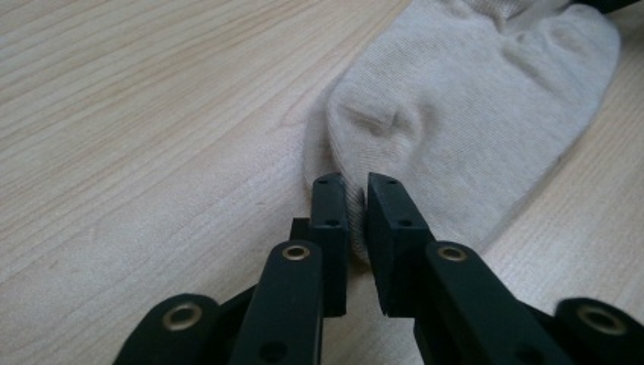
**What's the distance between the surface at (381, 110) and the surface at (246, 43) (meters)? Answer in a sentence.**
The distance separating the surface at (381, 110) and the surface at (246, 43) is roughly 0.073 m.

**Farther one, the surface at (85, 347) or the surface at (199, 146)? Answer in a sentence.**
Ranking the surface at (85, 347) and the surface at (199, 146) by depth, the farther comes out as the surface at (199, 146).

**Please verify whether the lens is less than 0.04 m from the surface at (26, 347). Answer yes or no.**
No.

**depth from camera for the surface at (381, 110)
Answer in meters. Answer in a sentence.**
The surface at (381, 110) is at a depth of 0.118 m.

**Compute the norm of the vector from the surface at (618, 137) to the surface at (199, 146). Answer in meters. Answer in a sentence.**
The estimated distance from the surface at (199, 146) to the surface at (618, 137) is 0.177 m.

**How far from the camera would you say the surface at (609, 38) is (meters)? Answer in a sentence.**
From the lens, the surface at (609, 38) is about 0.161 m away.

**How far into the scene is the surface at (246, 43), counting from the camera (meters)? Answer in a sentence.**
Seen from the camera, the surface at (246, 43) lies at a depth of 0.148 m.

